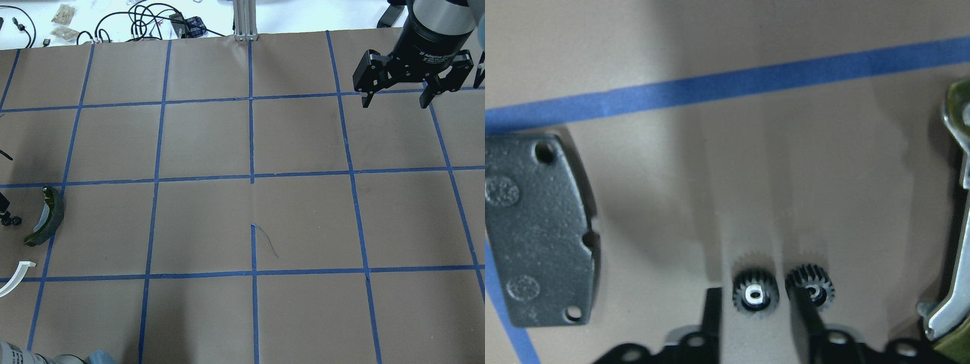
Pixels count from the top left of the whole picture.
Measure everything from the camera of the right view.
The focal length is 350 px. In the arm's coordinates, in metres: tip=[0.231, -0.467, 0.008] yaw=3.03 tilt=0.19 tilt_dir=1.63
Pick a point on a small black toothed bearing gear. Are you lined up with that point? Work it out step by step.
Small black toothed bearing gear: at (755, 290)
Spot straight below the gripper: (754, 298)
Gap right in the image ≈ 0.000 m
Gap up in the image ≈ 0.004 m
Image right, in the arm's axes = (cos(yaw), sin(yaw)) = (cos(3.03), sin(3.03)) = (-0.994, 0.111)
Image up, in the arm's axes = (-sin(yaw), cos(yaw)) = (-0.111, -0.994)
Move = gap right × image right + gap up × image up = 0.000 × (-0.994, 0.111) + 0.004 × (-0.111, -0.994) = (0.000, -0.004) m
Goal = tip + move = (0.231, -0.467) + (0.000, -0.004) = (0.231, -0.471) m
Length of the move = √(0.000² + (-0.004)²) = 0.004 m
Lined up (within 0.02 m)? 0.004 < 0.02, so yes
